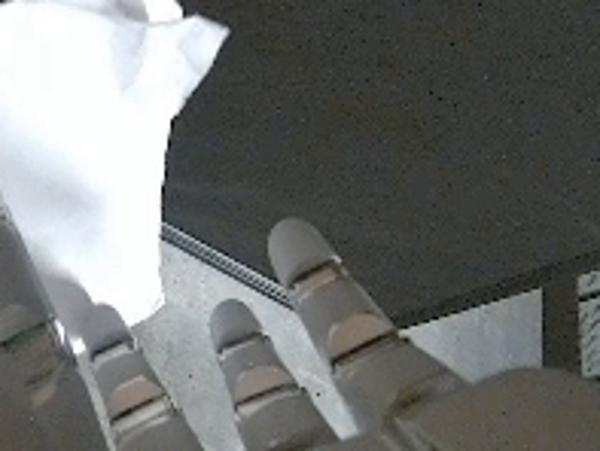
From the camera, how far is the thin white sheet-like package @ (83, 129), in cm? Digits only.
15.7

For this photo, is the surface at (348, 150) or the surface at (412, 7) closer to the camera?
surface at (412, 7)

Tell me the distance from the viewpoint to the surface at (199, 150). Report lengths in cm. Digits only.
83.3

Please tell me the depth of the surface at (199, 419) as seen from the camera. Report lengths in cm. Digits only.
101.4

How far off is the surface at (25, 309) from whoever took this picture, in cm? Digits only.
12.0

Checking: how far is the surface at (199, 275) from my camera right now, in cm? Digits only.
108.1

